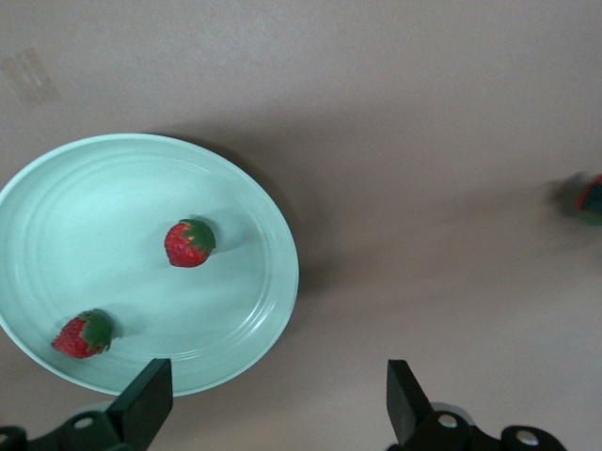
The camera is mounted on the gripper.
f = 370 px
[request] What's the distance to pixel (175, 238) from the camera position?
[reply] Approx. 9.2 inches
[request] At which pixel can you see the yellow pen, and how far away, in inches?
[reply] Not in frame
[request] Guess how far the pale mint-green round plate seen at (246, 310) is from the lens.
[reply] Approx. 11.1 inches
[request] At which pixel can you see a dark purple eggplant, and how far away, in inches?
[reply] Not found
